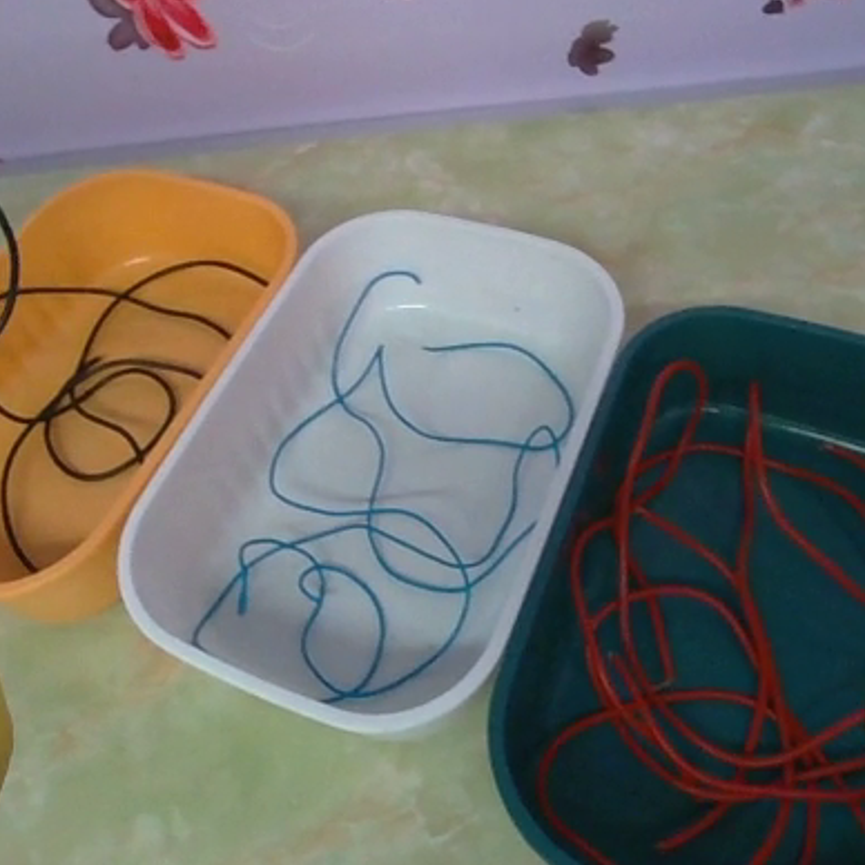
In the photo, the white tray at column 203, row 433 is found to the left of the gripper.
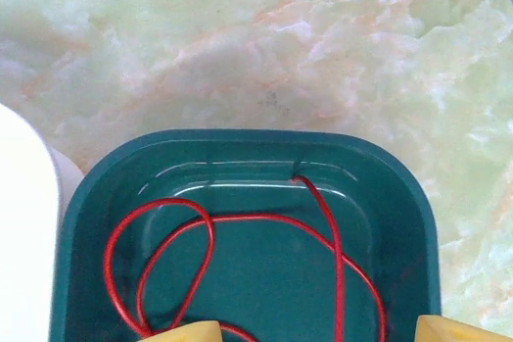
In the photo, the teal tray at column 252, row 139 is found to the left of the gripper.
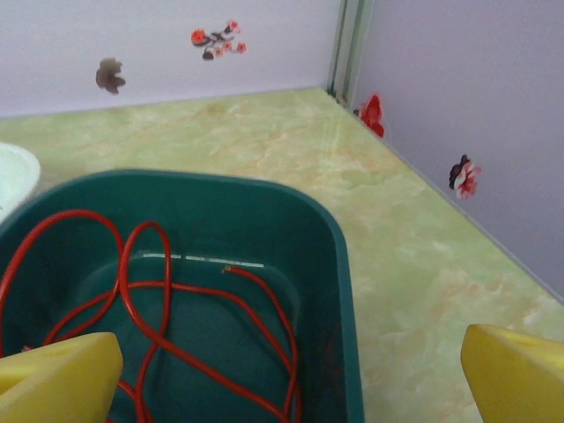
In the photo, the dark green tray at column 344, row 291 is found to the right of the gripper.
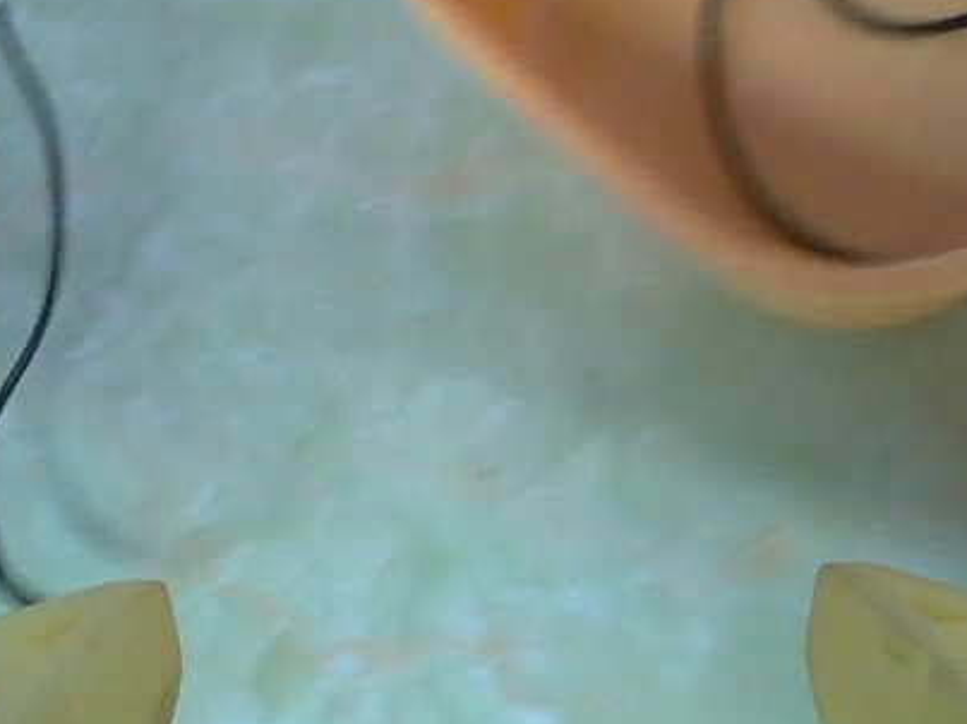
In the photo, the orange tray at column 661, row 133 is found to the right of the gripper.
